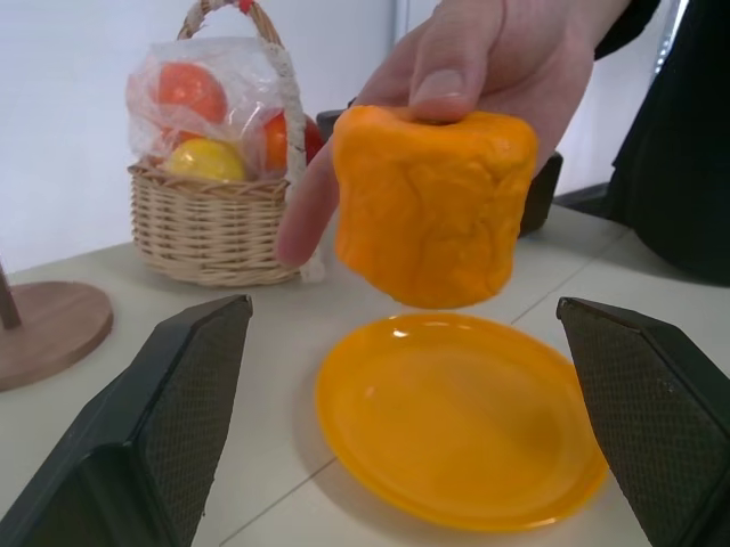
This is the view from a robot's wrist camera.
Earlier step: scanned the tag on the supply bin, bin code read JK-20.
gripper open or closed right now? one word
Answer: Open
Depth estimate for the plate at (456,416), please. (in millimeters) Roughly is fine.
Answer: 309 millimetres
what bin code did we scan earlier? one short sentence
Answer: The bin code was JK-20.
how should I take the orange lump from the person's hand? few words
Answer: Gently, keeping clear of their fingers
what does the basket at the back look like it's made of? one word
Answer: Wicker
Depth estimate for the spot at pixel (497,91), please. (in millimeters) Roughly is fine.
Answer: 165 millimetres
